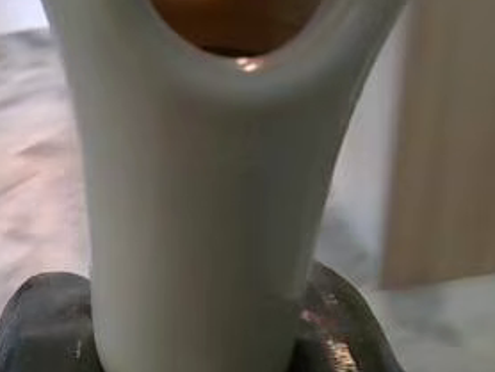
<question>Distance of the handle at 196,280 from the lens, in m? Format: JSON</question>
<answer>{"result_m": 0.061}</answer>
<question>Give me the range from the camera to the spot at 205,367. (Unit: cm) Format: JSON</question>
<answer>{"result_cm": 6.7}</answer>
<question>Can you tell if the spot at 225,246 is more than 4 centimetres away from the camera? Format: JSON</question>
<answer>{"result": true}</answer>
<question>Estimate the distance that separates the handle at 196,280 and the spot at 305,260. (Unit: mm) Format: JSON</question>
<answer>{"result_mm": 14}</answer>
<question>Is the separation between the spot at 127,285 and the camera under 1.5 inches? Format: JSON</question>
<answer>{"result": false}</answer>
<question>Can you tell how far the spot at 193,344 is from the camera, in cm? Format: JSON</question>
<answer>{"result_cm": 6.5}</answer>
